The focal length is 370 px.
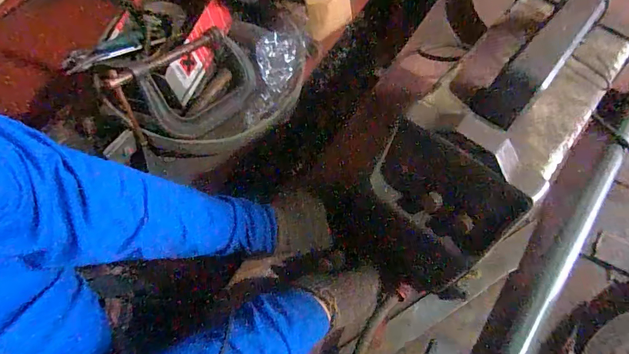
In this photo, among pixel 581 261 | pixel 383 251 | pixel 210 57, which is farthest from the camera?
pixel 210 57

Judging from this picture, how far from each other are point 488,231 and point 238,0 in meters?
0.683

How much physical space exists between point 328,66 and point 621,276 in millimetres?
633

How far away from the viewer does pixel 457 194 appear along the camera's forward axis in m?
0.380

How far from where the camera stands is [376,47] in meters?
0.807

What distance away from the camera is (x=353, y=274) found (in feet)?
1.436

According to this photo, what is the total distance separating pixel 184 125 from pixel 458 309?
55.2 centimetres

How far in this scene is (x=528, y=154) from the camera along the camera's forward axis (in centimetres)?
35.4

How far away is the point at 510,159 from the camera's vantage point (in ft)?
1.125

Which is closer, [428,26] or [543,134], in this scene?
[543,134]

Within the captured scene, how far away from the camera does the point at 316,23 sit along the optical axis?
33.14 inches

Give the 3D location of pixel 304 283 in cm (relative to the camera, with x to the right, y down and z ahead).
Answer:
(-1.1, 12.4, 42.4)

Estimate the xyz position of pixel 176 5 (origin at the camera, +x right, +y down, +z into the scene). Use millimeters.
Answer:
(-281, -350, 776)

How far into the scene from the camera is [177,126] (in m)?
0.678

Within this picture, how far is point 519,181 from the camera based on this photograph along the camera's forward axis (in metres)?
0.339

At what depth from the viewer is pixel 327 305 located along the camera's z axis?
0.417 meters

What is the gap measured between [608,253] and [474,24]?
0.486 meters

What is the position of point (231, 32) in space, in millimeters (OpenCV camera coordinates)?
(-180, -314, 821)

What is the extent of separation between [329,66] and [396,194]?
1.538 ft

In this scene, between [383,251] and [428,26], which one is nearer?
[383,251]

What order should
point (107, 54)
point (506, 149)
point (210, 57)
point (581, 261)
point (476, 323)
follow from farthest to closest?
point (210, 57)
point (107, 54)
point (581, 261)
point (476, 323)
point (506, 149)

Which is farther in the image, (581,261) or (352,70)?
(352,70)

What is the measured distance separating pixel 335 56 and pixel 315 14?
4.14 inches
